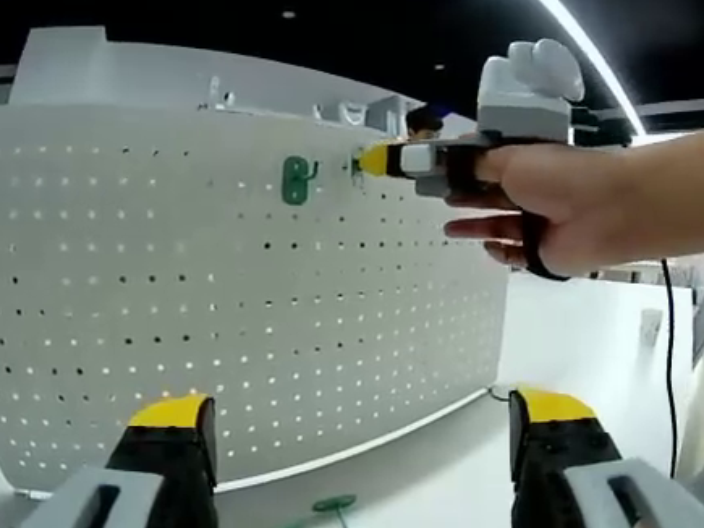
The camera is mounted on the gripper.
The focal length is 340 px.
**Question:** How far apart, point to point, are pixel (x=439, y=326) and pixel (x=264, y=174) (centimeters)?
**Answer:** It comes to 29.2 cm.

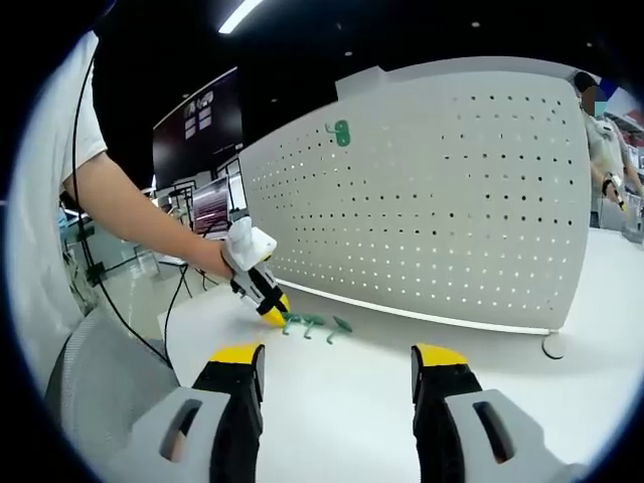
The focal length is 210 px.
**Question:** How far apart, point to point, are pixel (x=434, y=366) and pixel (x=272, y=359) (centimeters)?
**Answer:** It comes to 28.6 cm.

